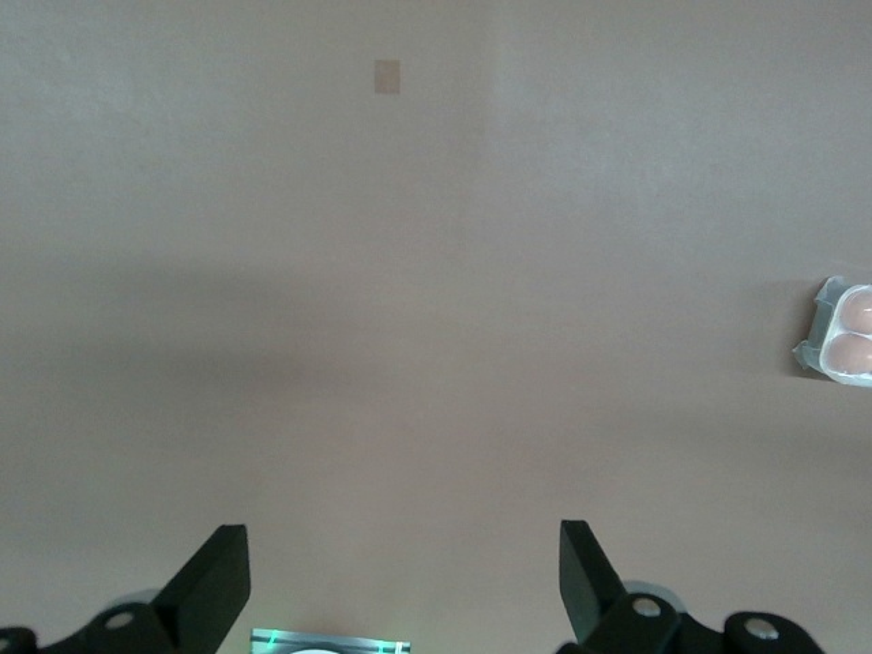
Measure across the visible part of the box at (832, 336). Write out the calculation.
True size ≈ 10.8 cm
Endpoints: (832, 277), (832, 379)
Size in the image = 379 - 277 = 102 px
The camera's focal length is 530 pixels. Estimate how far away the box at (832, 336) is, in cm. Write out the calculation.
Distance from the camera = focal length × true size / size in the image = 530 × 10.8 / 102 = 56.1 cm
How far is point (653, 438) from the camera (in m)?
0.591
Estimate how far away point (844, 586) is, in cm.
64.8
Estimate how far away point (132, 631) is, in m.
0.100
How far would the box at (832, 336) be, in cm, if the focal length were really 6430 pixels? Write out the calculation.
Distance from the camera = focal length × true size / size in the image = 6430 × 10.8 / 102 = 680.8 cm
